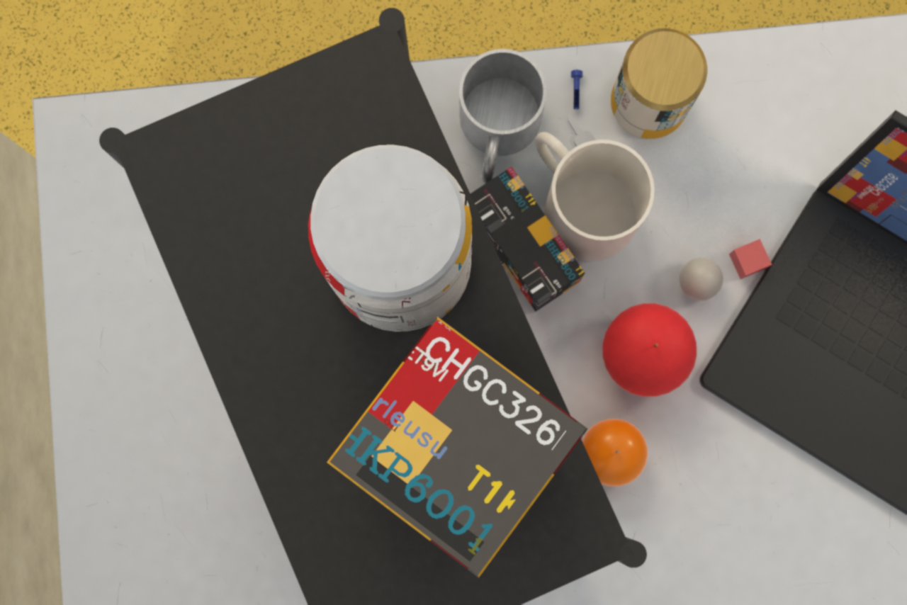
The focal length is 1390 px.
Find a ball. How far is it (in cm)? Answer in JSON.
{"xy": [701, 278], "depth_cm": 126.0}
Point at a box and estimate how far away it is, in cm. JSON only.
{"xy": [457, 446], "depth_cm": 53.6}
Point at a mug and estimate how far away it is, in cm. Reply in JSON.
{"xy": [596, 195], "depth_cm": 130.6}
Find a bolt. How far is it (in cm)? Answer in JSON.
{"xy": [576, 88], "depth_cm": 131.4}
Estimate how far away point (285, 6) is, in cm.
202.0
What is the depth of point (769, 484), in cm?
127.5
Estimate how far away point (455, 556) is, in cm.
53.0
